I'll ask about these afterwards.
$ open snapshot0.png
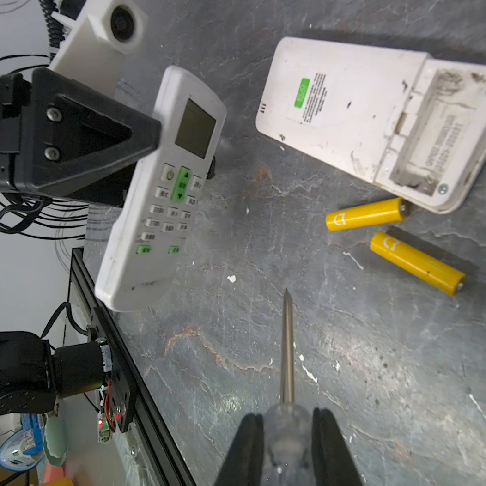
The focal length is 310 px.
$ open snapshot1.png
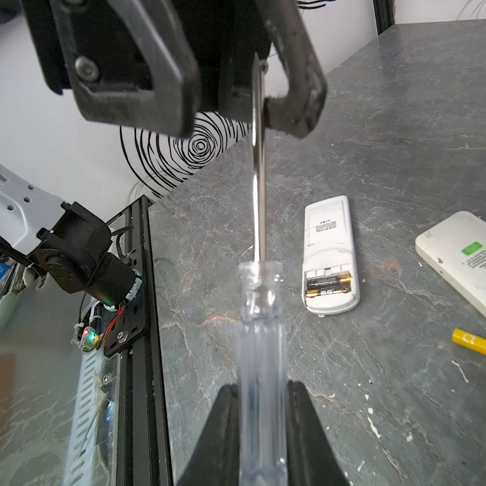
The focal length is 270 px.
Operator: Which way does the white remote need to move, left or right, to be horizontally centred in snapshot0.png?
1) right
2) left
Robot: 1) right
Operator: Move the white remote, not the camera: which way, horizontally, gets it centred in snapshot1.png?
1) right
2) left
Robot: 2) left
